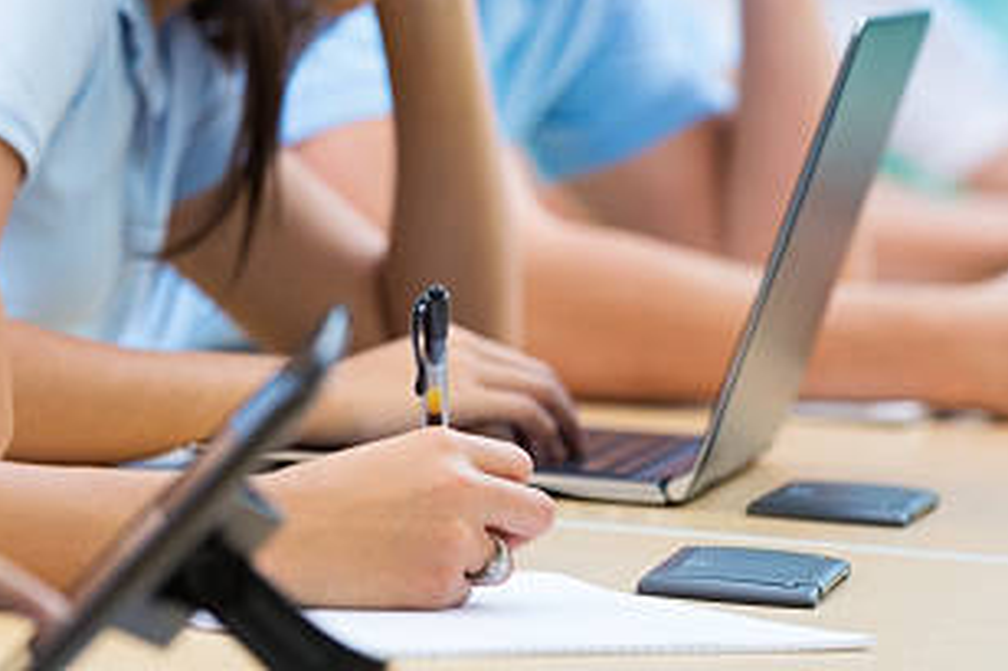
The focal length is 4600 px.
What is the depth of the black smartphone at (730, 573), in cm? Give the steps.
Opposite edges: (649, 570), (844, 582)
Real size across the view ≈ 10.7 cm
Size in pixels = √((844 − 649)² + (582 − 570)²) = 195 px
Depth = focal length × real size / size in pixels = 4600 × 10.7 / 195 = 252.4 cm
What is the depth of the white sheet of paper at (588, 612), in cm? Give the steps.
Opposite edges: (341, 641), (856, 633)
Real size across the view ≈ 26.7 cm
Size in pixels = √((856 − 341)² + (641 − 633)²) = 515 px
Depth = focal length × real size / size in pixels = 4600 × 26.7 / 515 = 238.5 cm
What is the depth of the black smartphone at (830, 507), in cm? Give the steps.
Opposite edges: (757, 497), (935, 509)
Real size across the view ≈ 11.0 cm
Size in pixels = √((935 − 757)² + (509 − 497)²) = 178 px
Depth = focal length × real size / size in pixels = 4600 × 11.0 / 178 = 284.3 cm
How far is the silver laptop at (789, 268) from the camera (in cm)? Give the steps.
Opposite edges: (928, 12), (573, 500)
Real size across the view ≈ 39.4 cm
Size in pixels = √((928 − 573)² + (500 − 12)²) = 603 px
Depth = focal length × real size / size in pixels = 4600 × 39.4 / 603 = 300.6 cm
